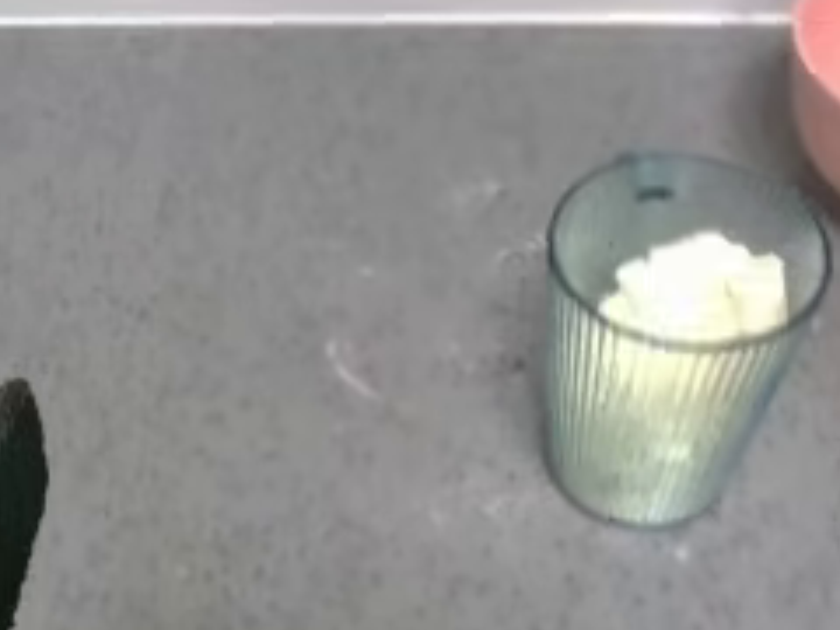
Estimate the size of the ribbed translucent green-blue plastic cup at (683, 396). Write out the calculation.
True size ≈ 12.4 cm
Edge pixels: (678, 524), (693, 160)
Apparent size = √((693 − 678)² + (524 − 160)²) = 364 px
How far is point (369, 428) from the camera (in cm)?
44.7
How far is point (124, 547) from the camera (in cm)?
42.1
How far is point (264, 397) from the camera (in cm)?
45.8
